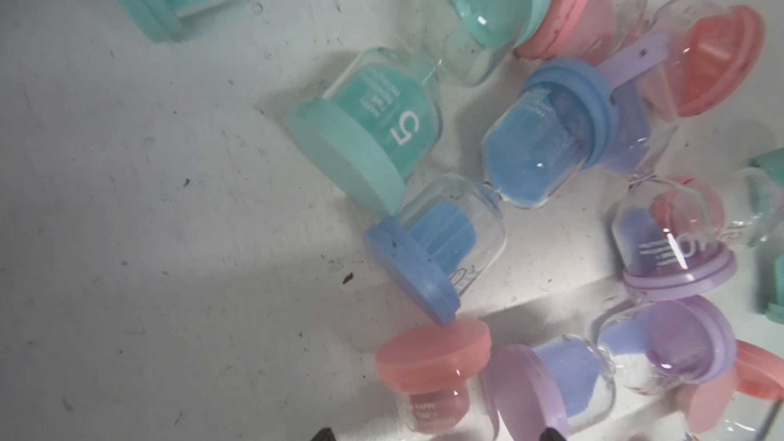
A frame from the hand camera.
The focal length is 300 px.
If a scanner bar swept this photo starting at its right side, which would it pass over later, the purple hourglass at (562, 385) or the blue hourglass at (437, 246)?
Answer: the blue hourglass
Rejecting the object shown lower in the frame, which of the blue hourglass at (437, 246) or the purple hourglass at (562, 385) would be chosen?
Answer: the blue hourglass
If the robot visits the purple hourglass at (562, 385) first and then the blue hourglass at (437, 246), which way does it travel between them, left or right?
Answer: left
